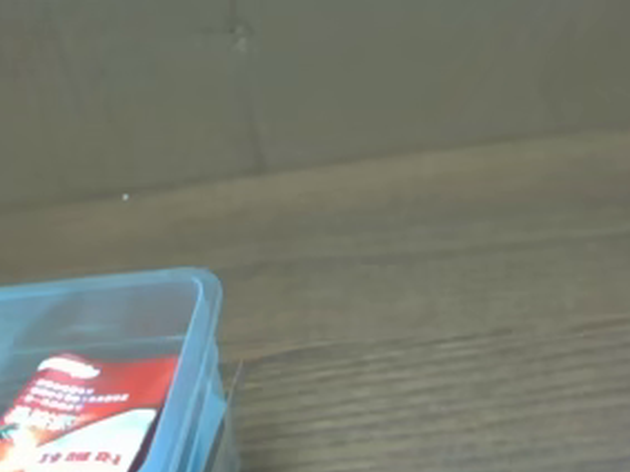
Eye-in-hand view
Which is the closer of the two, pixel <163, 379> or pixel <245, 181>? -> pixel <163, 379>
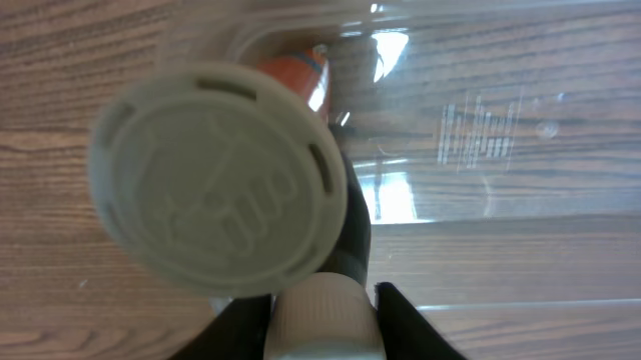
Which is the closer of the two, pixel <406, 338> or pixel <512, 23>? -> pixel <406, 338>
